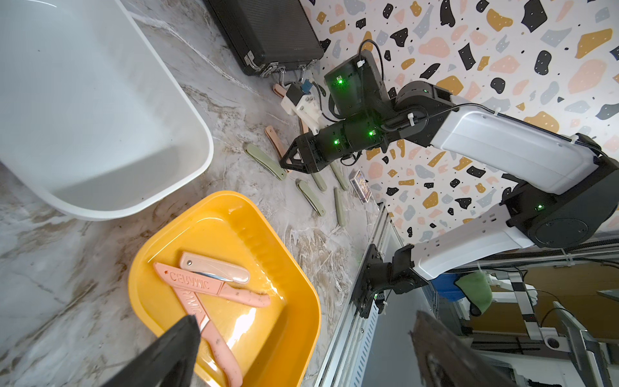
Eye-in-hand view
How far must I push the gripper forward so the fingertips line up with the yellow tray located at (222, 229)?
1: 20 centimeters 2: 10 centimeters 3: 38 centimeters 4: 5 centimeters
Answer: 1
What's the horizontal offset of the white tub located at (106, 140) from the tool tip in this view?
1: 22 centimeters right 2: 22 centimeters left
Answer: 2
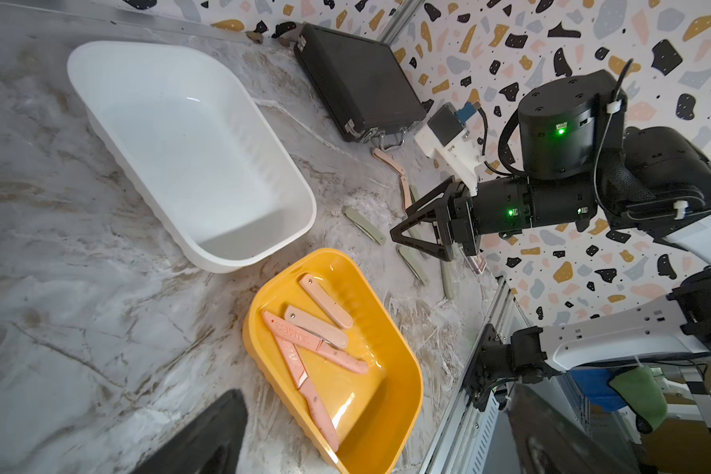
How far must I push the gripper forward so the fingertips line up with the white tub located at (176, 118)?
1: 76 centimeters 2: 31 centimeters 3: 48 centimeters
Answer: 2
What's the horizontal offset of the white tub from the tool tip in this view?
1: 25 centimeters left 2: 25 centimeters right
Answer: 1
